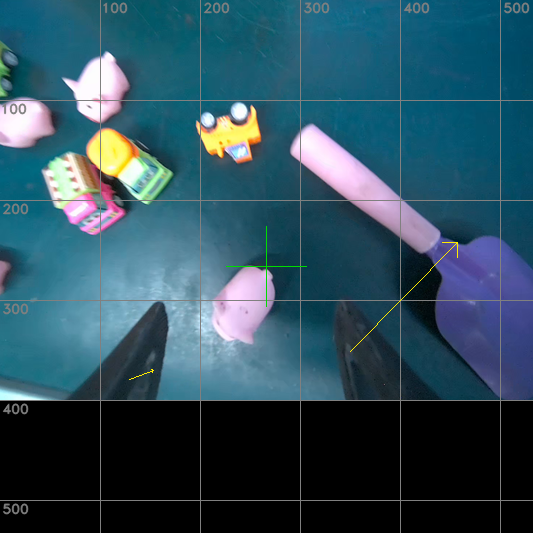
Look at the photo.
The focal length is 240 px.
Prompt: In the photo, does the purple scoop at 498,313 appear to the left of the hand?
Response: no

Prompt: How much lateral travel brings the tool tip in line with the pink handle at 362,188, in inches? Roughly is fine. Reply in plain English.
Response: Measured left/right from the fingertips, the pink handle at 362,188 sits 3 inches to the right.

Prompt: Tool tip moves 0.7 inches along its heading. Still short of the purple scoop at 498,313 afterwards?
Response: yes

